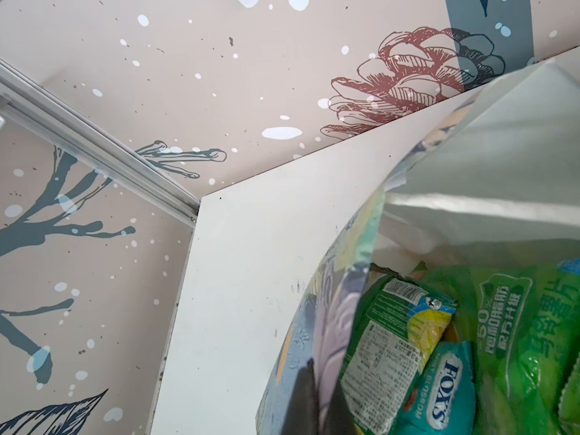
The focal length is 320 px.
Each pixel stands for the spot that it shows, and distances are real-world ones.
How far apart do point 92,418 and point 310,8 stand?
594 millimetres

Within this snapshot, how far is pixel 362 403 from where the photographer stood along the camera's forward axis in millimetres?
223

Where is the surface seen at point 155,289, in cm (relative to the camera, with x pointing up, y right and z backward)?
(-12.0, -24.2, -60.9)

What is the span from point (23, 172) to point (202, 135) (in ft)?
0.81

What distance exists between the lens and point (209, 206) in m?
0.63

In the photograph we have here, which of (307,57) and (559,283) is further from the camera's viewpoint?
(307,57)

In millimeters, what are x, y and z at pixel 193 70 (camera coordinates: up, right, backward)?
(193, -133, -449)

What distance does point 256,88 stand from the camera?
0.47 m

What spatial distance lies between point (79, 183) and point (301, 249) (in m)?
0.37

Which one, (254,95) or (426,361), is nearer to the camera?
(426,361)

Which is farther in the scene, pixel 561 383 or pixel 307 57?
pixel 307 57

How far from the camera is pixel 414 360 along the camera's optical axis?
8.50 inches

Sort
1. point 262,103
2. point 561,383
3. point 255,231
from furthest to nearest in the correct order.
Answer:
point 255,231 → point 262,103 → point 561,383

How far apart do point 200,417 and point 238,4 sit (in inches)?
19.14

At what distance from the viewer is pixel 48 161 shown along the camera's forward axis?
507 millimetres

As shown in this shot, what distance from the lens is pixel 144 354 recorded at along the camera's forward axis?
56.8 cm

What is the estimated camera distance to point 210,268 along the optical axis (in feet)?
1.81

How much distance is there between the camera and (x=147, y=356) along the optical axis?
22.48 inches

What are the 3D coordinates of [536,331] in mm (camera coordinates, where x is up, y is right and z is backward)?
(-51, 119, -147)

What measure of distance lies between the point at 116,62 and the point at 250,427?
47.2 cm

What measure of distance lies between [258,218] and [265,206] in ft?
0.07

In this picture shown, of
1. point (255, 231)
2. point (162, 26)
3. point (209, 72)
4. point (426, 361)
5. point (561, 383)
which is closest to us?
point (561, 383)

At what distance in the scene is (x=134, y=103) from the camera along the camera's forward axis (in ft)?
1.64
